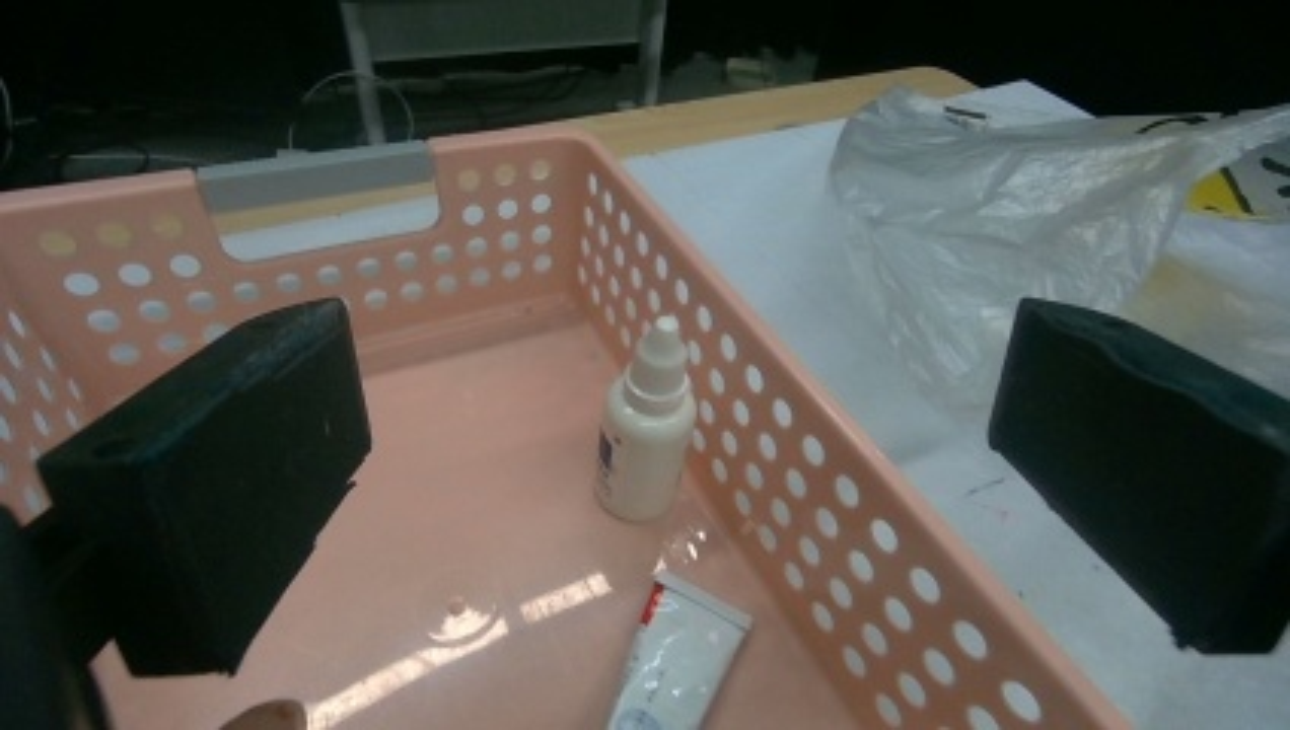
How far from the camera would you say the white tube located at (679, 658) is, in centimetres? 19.9 cm
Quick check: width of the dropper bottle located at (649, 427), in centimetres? 2.9 cm
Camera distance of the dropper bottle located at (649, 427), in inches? 8.2 in
